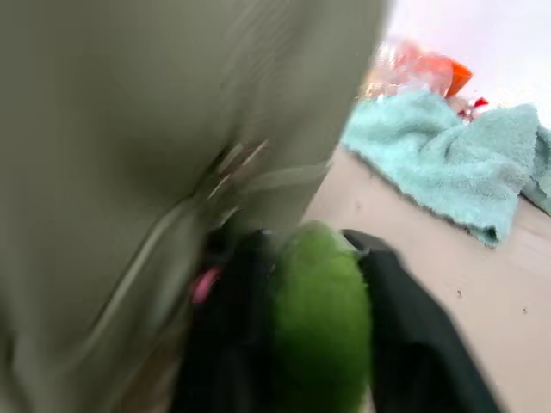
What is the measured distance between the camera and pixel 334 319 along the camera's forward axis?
0.206 feet

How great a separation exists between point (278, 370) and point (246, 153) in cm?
4.9

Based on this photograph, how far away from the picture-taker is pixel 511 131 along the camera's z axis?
0.960 ft

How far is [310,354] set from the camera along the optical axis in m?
0.061

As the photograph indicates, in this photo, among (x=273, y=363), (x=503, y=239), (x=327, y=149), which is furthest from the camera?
(x=503, y=239)

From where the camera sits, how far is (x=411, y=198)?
27.1 centimetres

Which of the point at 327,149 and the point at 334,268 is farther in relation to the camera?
the point at 327,149

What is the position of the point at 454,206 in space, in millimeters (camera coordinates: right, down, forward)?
(144, 1, 265)

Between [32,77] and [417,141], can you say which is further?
[417,141]

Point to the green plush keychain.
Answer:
(320, 314)

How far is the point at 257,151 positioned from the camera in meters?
0.086

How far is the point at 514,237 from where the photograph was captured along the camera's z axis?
279 mm

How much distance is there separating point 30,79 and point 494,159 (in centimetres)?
31.7

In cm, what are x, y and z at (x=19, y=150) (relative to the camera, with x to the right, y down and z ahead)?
(-5.4, -1.2, 7.2)

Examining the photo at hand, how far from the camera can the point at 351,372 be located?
61 millimetres

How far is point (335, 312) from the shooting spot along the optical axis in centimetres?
6.3
